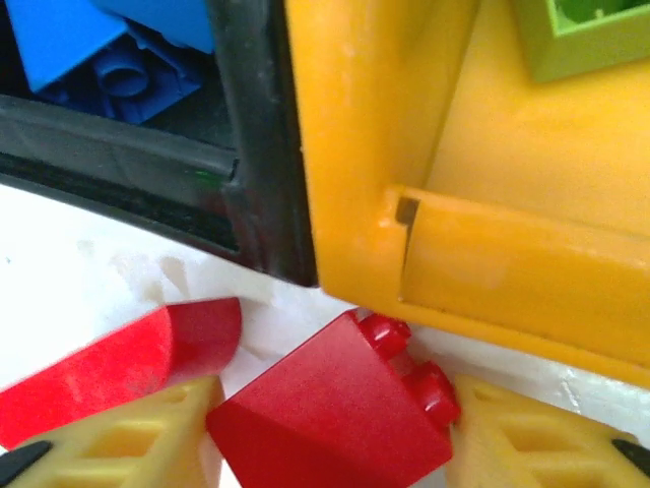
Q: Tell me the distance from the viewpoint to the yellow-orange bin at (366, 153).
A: 4.8 cm
